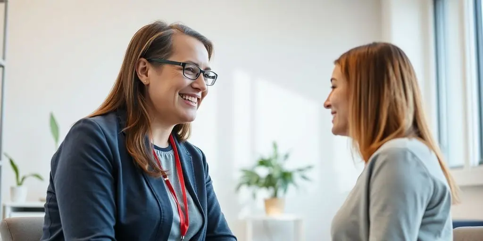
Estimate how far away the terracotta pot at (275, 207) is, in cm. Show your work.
Edge pixels: (264, 206), (284, 206)
Real size: about 15.4 cm
Size in pixels = 284 - 264 = 20 px
Focal length: about 580 px
Distance from the camera = focal length * real size / size in pixels = 580 * 15.4 / 20 = 446.6 cm
